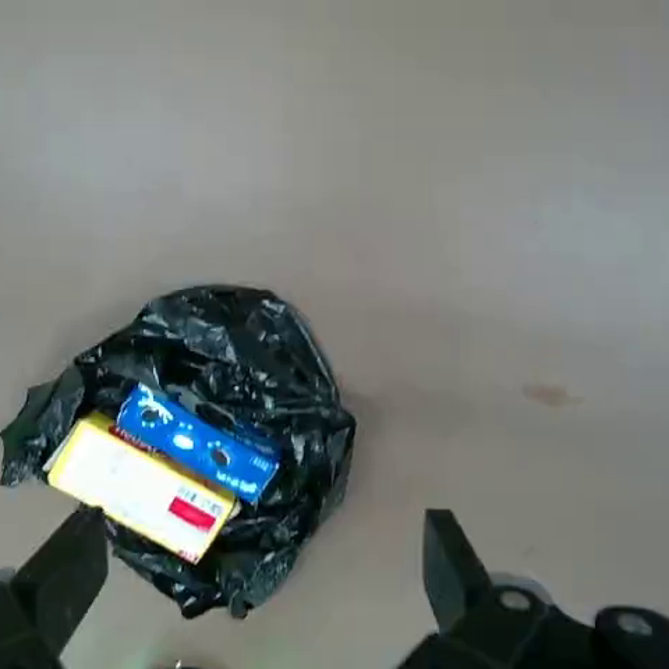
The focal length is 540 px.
How far away is the bag at (266, 377) from the hand's fingertips?
Answer: 14.6 inches.
